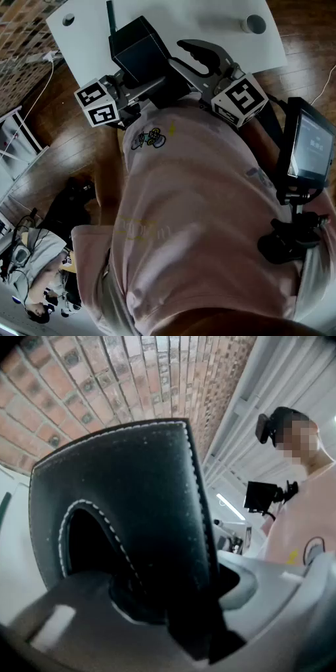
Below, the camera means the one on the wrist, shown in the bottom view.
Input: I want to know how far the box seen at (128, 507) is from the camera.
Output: 2.7 in
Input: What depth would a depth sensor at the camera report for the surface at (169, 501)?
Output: 2.8 in
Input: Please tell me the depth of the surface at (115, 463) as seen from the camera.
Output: 2.6 in
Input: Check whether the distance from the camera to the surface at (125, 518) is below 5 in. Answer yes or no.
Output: Yes
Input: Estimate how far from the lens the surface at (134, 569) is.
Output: 2.8 in
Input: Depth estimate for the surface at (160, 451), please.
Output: 2.7 in
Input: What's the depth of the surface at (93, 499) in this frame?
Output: 2.5 in
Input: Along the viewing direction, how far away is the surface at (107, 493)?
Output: 2.6 in
